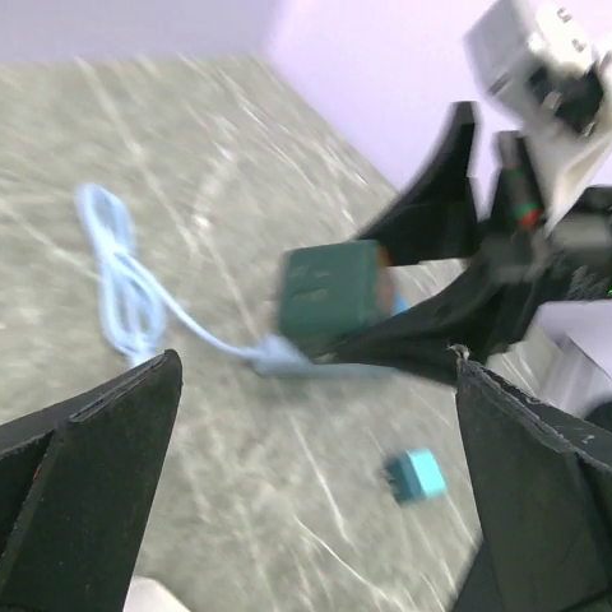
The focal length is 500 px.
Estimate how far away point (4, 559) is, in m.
0.073
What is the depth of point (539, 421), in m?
0.095
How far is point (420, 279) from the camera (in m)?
0.690
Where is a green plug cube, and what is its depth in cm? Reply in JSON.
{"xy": [337, 287], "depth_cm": 26.9}
